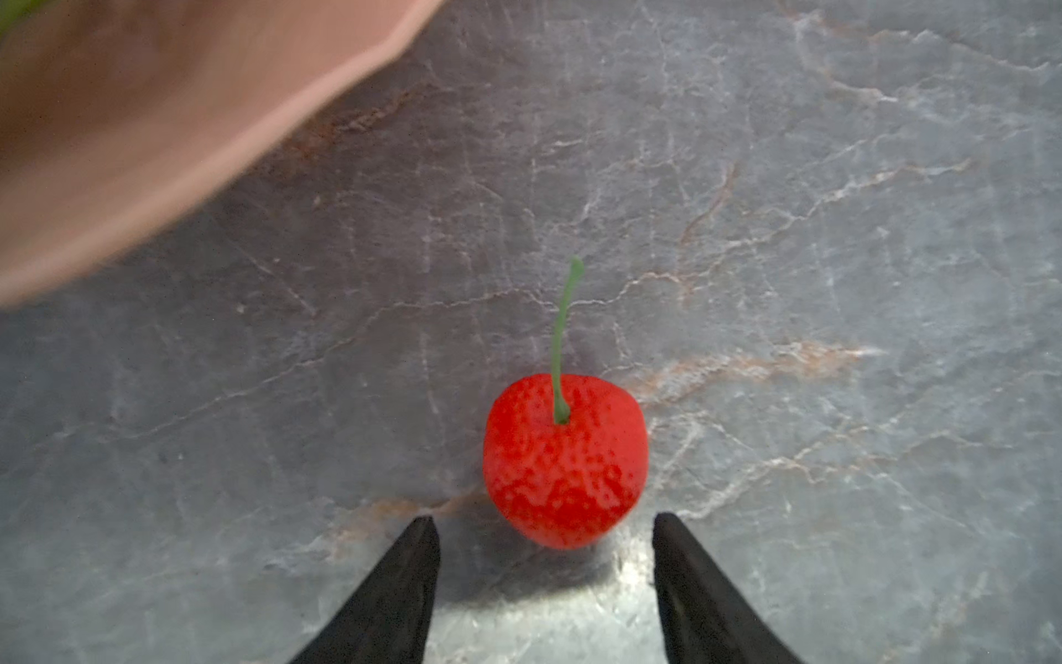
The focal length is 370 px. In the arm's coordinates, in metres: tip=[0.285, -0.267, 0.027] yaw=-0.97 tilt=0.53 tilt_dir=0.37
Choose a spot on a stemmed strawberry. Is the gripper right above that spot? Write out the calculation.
Stemmed strawberry: pixel (566, 460)
Where the gripper would land: (531, 542)
Gap right in the image: about 0.007 m
Gap up in the image: about 0.021 m
Image right, in the arm's axes = (cos(yaw), sin(yaw)) = (cos(-0.97), sin(-0.97)) = (0.565, -0.825)
Image up, in the arm's axes = (-sin(yaw), cos(yaw)) = (0.825, 0.565)
Move = gap right * image right + gap up * image up = 0.007 * (0.565, -0.825) + 0.021 * (0.825, 0.565) = (0.021, 0.006) m
Goal = tip + move = (0.285, -0.267) + (0.021, 0.006) = (0.306, -0.261) m
Length of the move = sqrt(0.021^2 + 0.006^2) = 0.022 m
Lined up (within 0.02 m)? 0.022 >= 0.02, so no
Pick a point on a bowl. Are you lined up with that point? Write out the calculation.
Bowl: pixel (172, 115)
Where the gripper would land: (531, 542)
Gap right in the image: about -0.097 m
Gap up in the image: about 0.105 m
Image right, in the arm's axes = (cos(yaw), sin(yaw)) = (cos(-0.97), sin(-0.97)) = (0.565, -0.825)
Image up, in the arm's axes = (-sin(yaw), cos(yaw)) = (0.825, 0.565)
Move = gap right * image right + gap up * image up = -0.097 * (0.565, -0.825) + 0.105 * (0.825, 0.565) = (0.032, 0.139) m
Goal = tip + move = (0.285, -0.267) + (0.032, 0.139) = (0.317, -0.128) m
Length of the move = sqrt(0.032^2 + 0.139^2) = 0.143 m
Lined up (within 0.02 m)? 0.143 >= 0.02, so no
